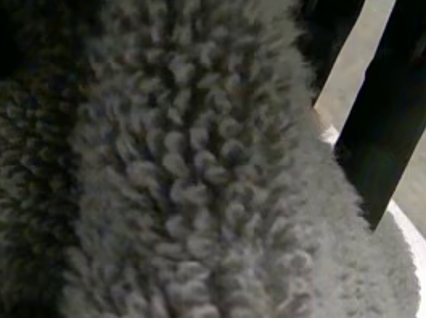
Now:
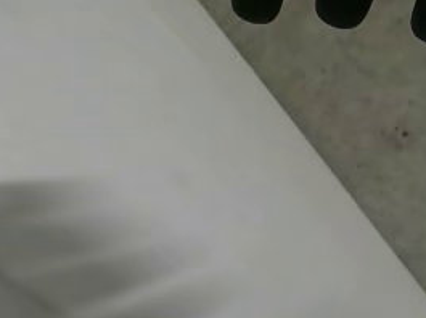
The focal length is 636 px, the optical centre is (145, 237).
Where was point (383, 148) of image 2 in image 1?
out of view
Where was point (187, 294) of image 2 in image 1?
out of view
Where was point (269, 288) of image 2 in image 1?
out of view
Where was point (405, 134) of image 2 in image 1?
out of view
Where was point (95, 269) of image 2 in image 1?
out of view
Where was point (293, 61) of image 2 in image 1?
out of view
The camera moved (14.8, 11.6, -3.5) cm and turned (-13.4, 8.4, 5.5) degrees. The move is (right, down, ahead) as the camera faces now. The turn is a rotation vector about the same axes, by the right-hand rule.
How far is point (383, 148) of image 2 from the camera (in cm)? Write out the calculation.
Same point in image 1: out of view, so can't triangulate
Depth by eye ≈ 62.9 cm
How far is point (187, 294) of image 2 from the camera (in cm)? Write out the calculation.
Same point in image 1: out of view, so can't triangulate
Depth by eye ≈ 28.5 cm
